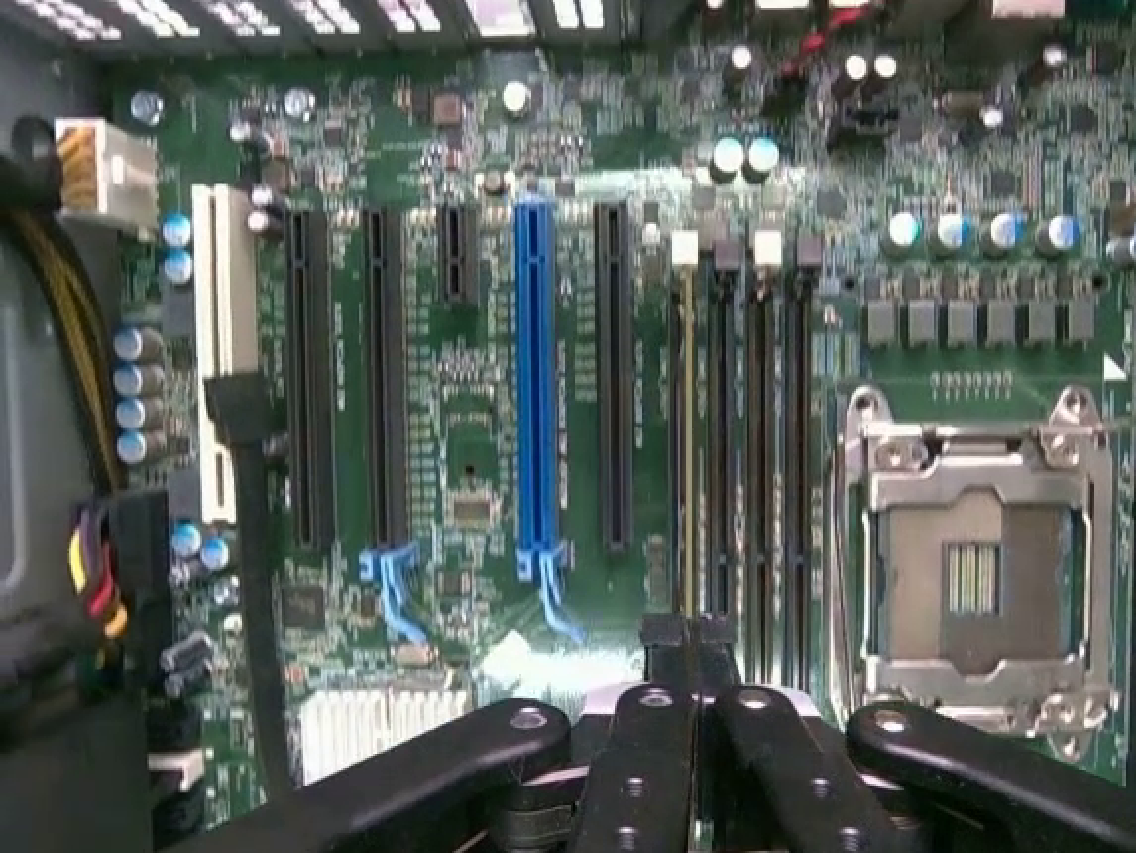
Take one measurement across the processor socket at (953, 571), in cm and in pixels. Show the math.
Actual size ≈ 6.8 cm
Edge pixels: (863, 574), (1112, 568)
Apparent size = √((1112 − 863)² + (574 − 568)²) = 249 px
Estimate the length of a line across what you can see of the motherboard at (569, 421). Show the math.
Actual size ≈ 27.2 cm
Edge pixels: (122, 442), (1132, 396)
Apparent size = √((1132 − 122)² + (442 − 396)²) = 1011 px
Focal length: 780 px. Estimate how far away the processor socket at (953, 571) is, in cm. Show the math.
Depth = focal length × actual size / apparent size = 780 × 6.8 / 249 = 21.3 cm
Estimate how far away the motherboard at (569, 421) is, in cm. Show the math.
Depth = focal length × actual size / apparent size = 780 × 27.2 / 1011 = 21.0 cm
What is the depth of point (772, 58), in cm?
20.6
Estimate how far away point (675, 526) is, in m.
0.211
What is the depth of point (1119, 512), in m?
0.210
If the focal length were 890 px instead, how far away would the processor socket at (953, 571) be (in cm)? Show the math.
Depth = focal length × actual size / apparent size = 890 × 6.8 / 249 = 24.3 cm
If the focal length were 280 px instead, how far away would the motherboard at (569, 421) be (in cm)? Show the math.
Depth = focal length × actual size / apparent size = 280 × 27.2 / 1011 = 7.5 cm
